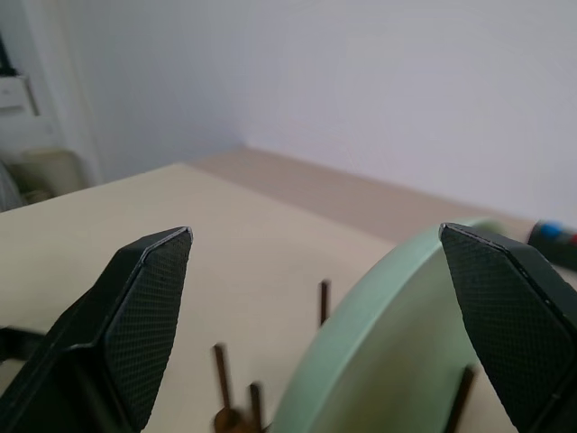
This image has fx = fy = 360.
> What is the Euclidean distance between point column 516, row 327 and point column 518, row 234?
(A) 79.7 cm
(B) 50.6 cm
(B)
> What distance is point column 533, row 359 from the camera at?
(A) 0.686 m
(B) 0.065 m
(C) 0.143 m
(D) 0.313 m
(B)
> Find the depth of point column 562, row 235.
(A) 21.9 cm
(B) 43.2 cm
(B)
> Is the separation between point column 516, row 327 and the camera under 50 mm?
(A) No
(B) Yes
(A)
